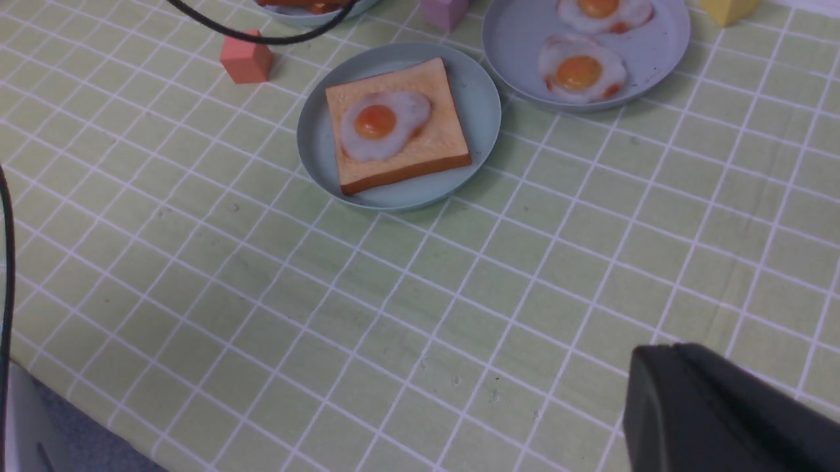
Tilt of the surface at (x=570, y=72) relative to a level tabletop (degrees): 9 degrees
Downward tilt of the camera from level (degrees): 60 degrees
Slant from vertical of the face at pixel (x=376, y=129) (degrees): 78 degrees
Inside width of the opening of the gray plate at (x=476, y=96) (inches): 6.8 in
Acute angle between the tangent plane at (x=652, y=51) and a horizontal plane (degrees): 2 degrees
